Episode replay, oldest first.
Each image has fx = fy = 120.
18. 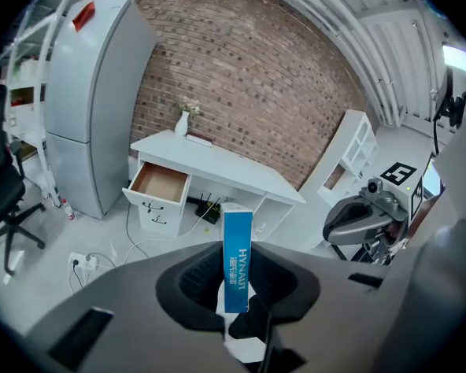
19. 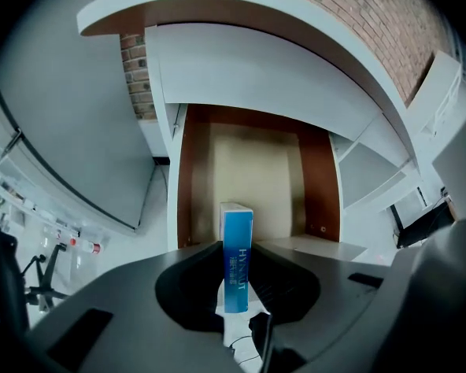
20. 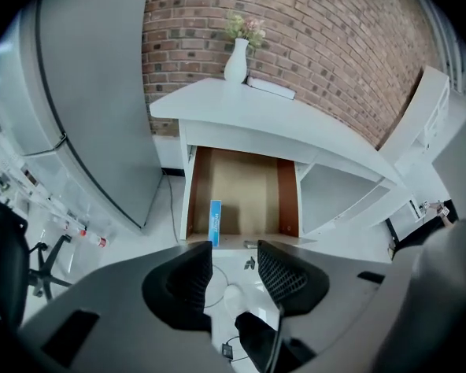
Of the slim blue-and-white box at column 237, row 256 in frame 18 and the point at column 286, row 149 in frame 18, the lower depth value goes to the slim blue-and-white box at column 237, row 256 in frame 18.
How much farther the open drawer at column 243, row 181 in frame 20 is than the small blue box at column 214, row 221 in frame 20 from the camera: 0.18 meters.
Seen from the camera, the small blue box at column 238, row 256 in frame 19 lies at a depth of 0.09 meters.
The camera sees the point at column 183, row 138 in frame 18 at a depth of 0.95 meters.
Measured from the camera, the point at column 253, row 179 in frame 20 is 0.41 meters away.
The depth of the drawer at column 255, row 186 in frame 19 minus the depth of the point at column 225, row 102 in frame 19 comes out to 0.18 meters.
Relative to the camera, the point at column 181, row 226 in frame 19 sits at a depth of 0.17 meters.
